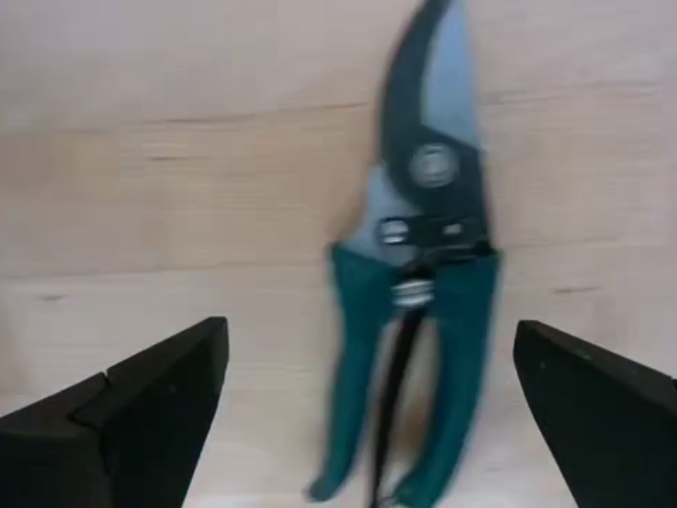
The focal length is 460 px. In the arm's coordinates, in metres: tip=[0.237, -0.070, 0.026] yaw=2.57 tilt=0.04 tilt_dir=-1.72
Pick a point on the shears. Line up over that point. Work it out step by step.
Shears: at (415, 298)
Where the gripper would land: (361, 286)
Offset right in the image ≈ 0.016 m
Offset up in the image ≈ -0.003 m
Image right, in the arm's axes = (cos(yaw), sin(yaw)) = (cos(2.57), sin(2.57)) = (-0.841, 0.541)
Image up, in the arm's axes = (-sin(yaw), cos(yaw)) = (-0.541, -0.841)
Move = offset right × image right + offset up × image up = 0.016 × (-0.841, 0.541) + (-0.003) × (-0.541, -0.841) = (-0.012, 0.011) m
New position = tip + move = (0.237, -0.070) + (-0.012, 0.011) = (0.225, -0.059) m
Length of the move = √((-0.012)² + 0.011²) = 0.016 m
Already lined up (within 0.02 m)? 0.016 < 0.02, so yes
